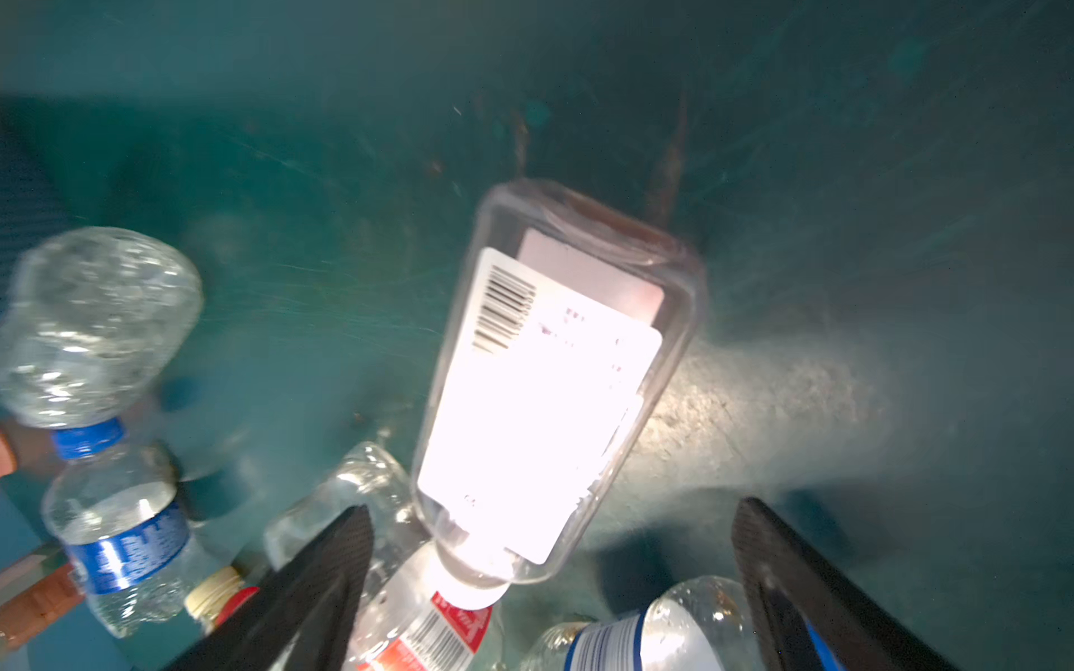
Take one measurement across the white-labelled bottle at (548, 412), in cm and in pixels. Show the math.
True span ~ 6.2 cm
Opposite edges: (438, 364), (629, 448)
Apparent span = sqrt((629 - 438)**2 + (448 - 364)**2) = 209 px
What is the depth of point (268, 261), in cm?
19.0
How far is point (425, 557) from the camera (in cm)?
17.2
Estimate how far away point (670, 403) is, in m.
0.14
